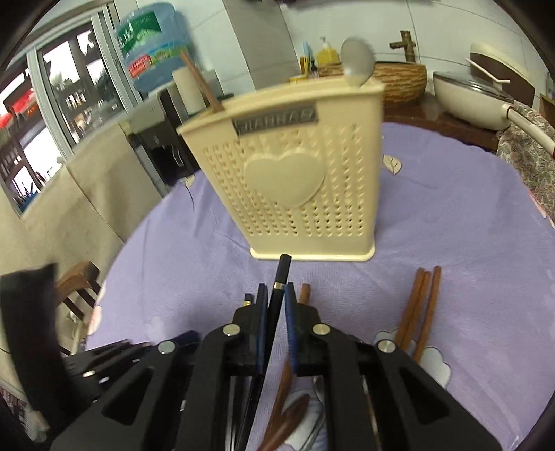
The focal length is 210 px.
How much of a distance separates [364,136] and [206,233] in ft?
0.794

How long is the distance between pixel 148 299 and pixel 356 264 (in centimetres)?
25.4

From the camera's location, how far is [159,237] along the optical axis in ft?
1.040

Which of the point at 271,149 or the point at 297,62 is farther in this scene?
the point at 297,62

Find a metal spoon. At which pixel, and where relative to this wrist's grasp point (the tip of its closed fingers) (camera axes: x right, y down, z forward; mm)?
[356, 65], offset (56, -159, -20)

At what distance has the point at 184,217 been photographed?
1.102 feet

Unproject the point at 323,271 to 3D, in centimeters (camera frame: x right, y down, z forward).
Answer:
(4.4, 3.5, 20.0)

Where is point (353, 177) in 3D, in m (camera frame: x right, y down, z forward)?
(0.050, -0.038, 0.130)

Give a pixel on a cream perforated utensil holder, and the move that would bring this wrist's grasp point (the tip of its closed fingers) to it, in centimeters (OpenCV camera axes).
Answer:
(294, 194), offset (1.2, -6.6, 2.4)

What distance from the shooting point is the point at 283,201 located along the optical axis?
0.529ft

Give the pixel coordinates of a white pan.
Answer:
[475,101]

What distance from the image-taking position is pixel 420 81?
389mm

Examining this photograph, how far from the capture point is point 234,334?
2.90 inches

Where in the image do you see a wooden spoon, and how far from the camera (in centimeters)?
(292, 417), 11.4 centimeters

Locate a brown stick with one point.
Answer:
(201, 83)

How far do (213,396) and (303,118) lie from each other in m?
0.131

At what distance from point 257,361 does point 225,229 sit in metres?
0.231

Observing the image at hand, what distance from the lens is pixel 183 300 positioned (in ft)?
0.716

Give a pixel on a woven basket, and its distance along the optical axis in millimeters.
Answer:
(399, 80), 390 millimeters

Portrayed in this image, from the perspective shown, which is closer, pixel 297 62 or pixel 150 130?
pixel 150 130

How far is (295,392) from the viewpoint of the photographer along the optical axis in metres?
0.129

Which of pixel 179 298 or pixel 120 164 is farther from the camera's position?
pixel 120 164

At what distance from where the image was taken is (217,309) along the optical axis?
0.656 ft
